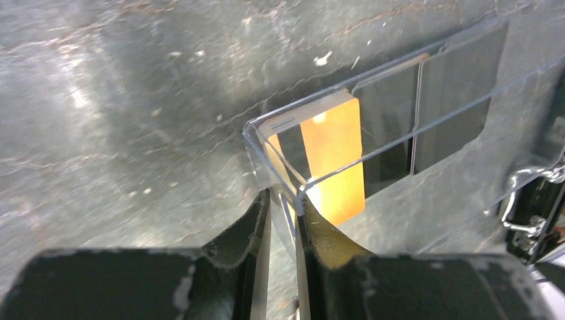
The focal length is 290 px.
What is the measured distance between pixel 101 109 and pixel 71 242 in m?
0.08

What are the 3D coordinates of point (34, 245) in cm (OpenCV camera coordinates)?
(-12.7, 4.2, 14.4)

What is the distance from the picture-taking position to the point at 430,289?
31mm

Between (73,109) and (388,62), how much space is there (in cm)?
16.6

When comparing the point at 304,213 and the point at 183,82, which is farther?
the point at 183,82

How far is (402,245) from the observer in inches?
11.75

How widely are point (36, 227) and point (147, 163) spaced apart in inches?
2.39

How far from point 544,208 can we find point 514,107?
160 mm

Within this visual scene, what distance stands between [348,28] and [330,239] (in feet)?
0.39

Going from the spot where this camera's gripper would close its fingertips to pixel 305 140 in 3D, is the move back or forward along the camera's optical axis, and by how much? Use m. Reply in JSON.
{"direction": "forward", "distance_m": 0.024}

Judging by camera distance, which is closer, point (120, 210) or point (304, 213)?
point (304, 213)

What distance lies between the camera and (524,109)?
26.5 centimetres

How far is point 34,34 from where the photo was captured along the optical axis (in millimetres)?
105

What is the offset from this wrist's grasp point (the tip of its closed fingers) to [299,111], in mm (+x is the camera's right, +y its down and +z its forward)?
(9, -47, 18)

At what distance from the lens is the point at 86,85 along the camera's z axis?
11.9 cm

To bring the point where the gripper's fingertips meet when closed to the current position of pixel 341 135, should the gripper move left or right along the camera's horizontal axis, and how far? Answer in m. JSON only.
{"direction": "right", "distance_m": 0.037}

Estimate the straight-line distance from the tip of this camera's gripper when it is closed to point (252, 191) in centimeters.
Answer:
3.9

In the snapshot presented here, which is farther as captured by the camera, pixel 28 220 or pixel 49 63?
pixel 28 220

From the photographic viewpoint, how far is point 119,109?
0.13 metres

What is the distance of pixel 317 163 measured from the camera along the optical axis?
0.18m

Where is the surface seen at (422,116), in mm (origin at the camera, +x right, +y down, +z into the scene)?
(99, -33, 211)

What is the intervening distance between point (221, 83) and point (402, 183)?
17.5 centimetres

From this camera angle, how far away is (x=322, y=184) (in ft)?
0.63

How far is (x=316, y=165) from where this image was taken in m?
0.18

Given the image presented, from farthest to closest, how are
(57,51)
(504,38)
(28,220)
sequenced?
(504,38) > (28,220) > (57,51)

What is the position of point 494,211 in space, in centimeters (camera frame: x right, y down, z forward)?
(25.5, 6.2, 35.2)

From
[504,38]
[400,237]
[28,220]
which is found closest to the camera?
[28,220]
